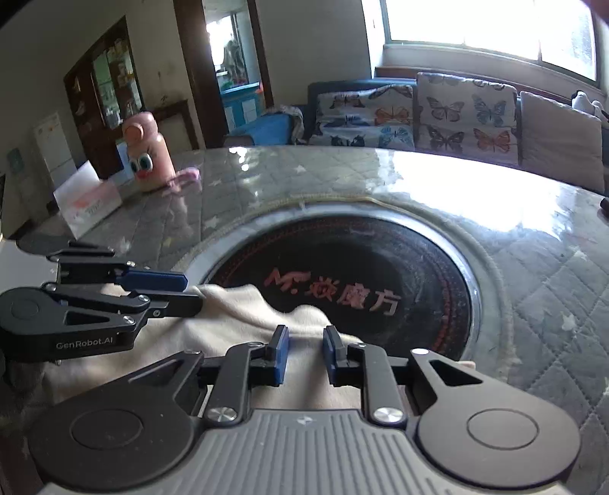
What distance is the surface at x=90, y=190 from the camera at?
Answer: 41.0 centimetres
What's the camera's distance to the surface at x=409, y=50?
Answer: 172.4 centimetres
Can you tell how far the surface at x=412, y=71 is from the camera?
Answer: 156.6 centimetres
Determine whether the surface at x=460, y=415 is positioned at a distance of less than 2 centimetres from the camera. True or false?
Answer: false
